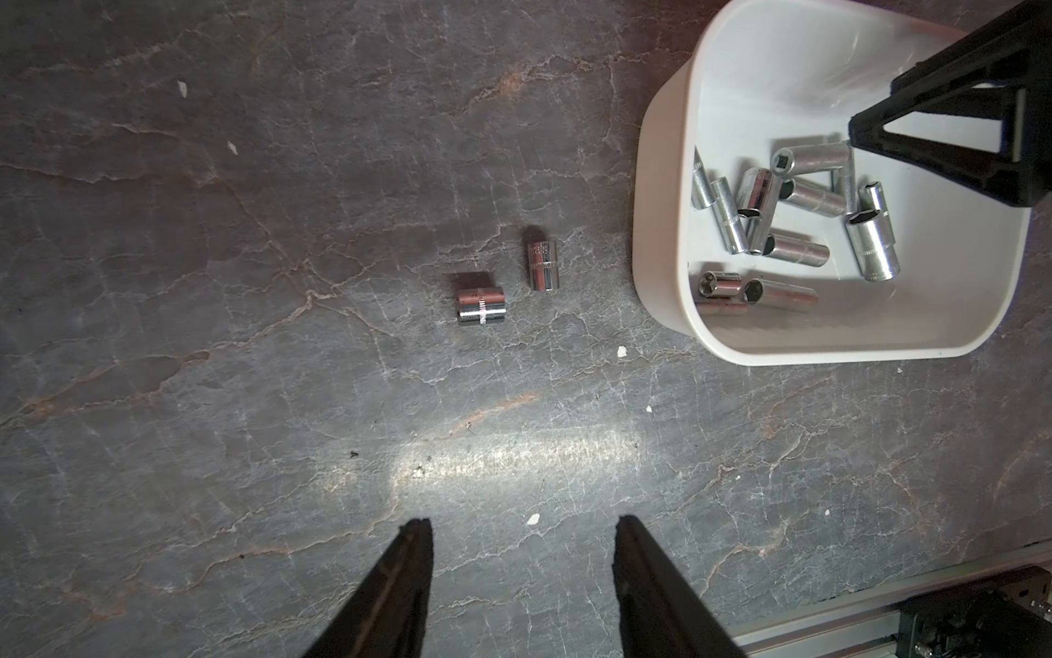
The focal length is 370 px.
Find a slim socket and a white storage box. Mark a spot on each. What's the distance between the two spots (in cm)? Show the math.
Slim socket: pixel (769, 293), depth ≈ 24.5 cm
White storage box: pixel (790, 64), depth ≈ 21.5 cm
Offset in the image plane ≈ 12.3 cm
Depth offset = 24.5 − 21.5 = 3.0 cm
Distance = √(offset in the image plane² + depth offset²) = √(12.3² + 3.0²) = 12.7 cm
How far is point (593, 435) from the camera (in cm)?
24.3
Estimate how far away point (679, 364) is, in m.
0.254
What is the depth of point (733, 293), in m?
0.241
